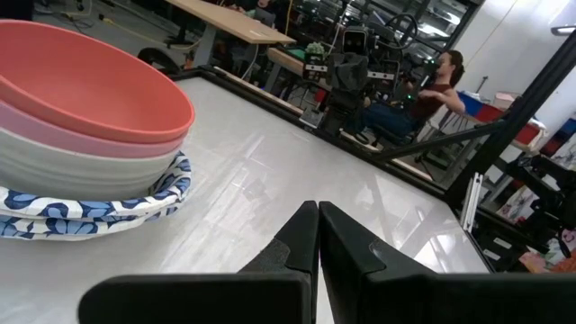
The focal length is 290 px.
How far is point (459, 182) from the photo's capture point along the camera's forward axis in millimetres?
805

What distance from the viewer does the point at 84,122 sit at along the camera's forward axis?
18.3 cm

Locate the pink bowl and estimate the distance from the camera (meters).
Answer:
(85,147), 0.193 meters

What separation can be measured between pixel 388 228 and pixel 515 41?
4456mm

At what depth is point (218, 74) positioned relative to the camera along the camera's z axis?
2.667 feet

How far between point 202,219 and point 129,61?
7.11 inches

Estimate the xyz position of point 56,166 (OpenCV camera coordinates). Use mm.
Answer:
(-157, 1, 193)

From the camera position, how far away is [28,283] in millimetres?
198

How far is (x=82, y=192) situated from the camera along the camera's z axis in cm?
20.6

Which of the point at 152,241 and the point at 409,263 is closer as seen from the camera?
the point at 409,263

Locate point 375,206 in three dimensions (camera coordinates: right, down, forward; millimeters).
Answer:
(167, 84, 576)

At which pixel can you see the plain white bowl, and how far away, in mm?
(73,175), 201 mm

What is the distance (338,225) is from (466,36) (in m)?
4.630

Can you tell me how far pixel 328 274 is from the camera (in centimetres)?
8.8

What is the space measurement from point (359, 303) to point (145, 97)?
0.299 m

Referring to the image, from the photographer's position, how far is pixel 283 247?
71 millimetres

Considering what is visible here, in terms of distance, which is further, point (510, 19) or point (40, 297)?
point (510, 19)

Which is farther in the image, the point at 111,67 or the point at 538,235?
the point at 538,235

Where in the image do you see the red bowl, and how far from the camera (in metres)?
[90,85], 0.280 metres

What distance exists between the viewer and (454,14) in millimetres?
3716
